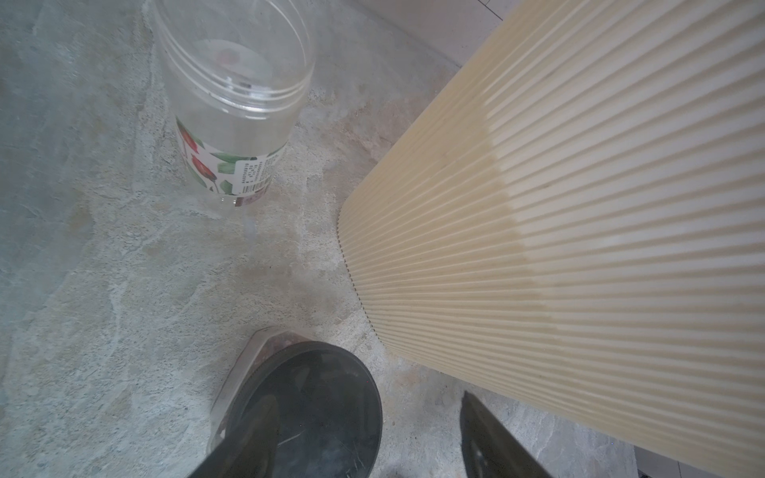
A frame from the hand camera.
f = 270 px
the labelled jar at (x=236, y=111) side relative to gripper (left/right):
Left.
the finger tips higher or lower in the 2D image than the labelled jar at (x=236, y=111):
Lower.
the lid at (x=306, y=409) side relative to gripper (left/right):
Left.
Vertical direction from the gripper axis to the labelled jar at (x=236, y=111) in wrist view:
Up.
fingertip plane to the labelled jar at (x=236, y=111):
6.8 centimetres.
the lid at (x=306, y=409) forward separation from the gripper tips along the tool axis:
2.7 centimetres.
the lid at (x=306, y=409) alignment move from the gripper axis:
3.4 centimetres left / 4.3 centimetres down.
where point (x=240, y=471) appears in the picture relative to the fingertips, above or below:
Below.
